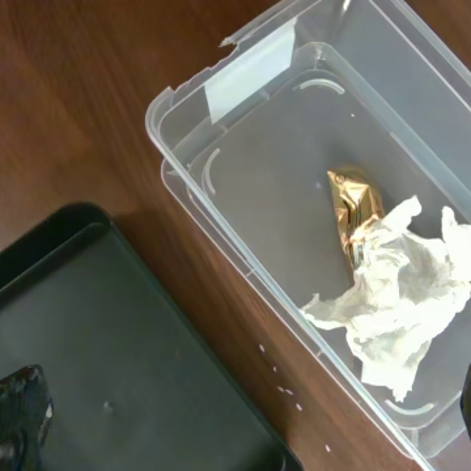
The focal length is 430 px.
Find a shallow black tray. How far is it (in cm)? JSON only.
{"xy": [63, 306], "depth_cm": 33.6}
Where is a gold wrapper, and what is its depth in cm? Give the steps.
Position in the image: (356, 196)
Opposite edges: (337, 219), (383, 211)
Size in pixels = √((383 − 337)² + (219 − 211)²) = 47 px
Physical size ≈ 3.7 cm
Distance = focal length × physical size ÷ size in pixels = 430 × 3.7 ÷ 47 = 33.9 cm
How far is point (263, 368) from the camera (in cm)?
34.2
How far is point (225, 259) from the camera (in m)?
0.350
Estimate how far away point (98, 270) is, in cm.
34.1
